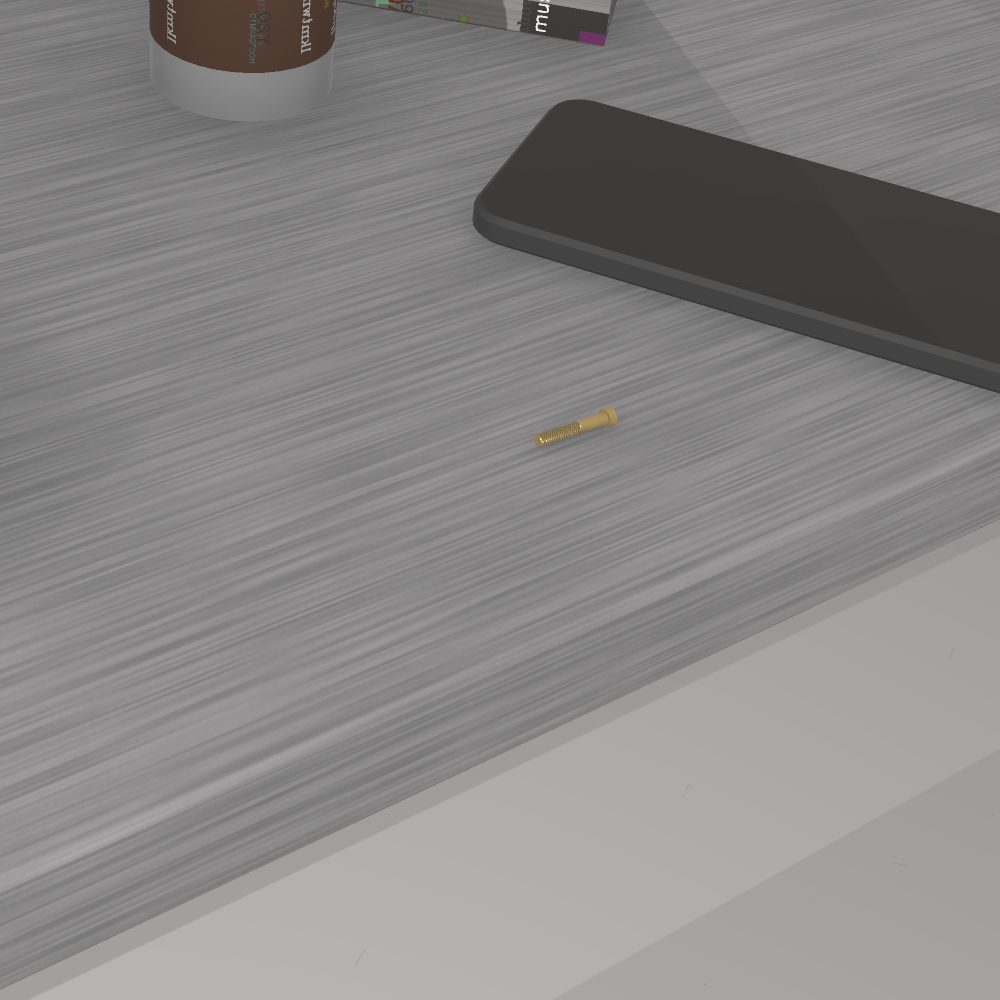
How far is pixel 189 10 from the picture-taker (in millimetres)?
535

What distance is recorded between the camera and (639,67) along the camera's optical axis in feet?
1.984

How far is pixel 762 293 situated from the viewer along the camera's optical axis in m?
0.496

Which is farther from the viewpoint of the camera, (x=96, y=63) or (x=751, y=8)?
(x=751, y=8)

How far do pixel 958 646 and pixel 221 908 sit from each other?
71.4 centimetres

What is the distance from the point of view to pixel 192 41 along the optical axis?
1.772 feet

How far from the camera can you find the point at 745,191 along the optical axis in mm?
535

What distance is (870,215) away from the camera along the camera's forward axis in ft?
1.746

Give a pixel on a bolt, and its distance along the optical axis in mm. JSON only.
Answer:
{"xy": [577, 427], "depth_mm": 452}

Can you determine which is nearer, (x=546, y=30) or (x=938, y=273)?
(x=938, y=273)

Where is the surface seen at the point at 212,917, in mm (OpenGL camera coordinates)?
(-212, -307, -1451)

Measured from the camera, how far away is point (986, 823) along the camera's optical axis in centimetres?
160.7

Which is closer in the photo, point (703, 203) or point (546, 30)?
point (703, 203)

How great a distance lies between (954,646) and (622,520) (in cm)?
139.8

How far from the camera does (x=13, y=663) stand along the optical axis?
37.9 cm

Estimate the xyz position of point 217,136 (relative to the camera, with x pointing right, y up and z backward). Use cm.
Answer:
(-7.8, 10.0, -54.5)

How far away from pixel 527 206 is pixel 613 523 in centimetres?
12.0

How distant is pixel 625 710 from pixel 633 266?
118.7 centimetres
